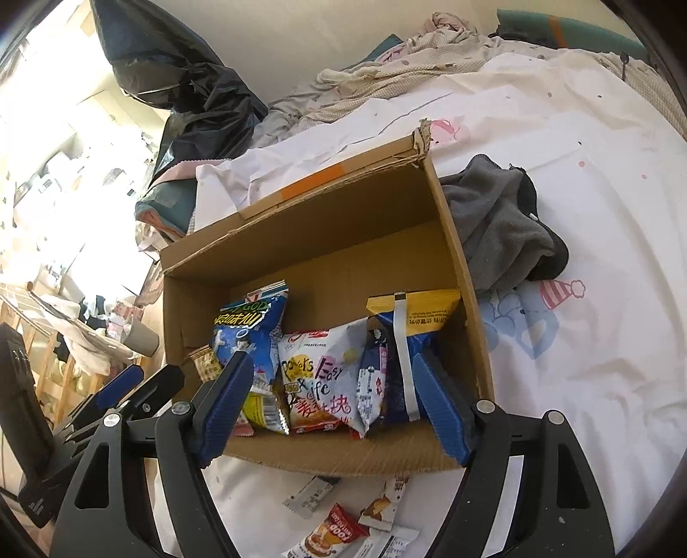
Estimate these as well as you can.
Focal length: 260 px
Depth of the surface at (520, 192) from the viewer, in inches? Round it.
8 inches
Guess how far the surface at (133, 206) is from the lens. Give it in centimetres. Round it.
218 centimetres
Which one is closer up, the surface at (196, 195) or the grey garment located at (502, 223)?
the grey garment located at (502, 223)
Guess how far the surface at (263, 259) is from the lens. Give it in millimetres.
260 millimetres
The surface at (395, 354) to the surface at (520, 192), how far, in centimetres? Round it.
21 centimetres
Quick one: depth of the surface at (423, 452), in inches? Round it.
5 inches
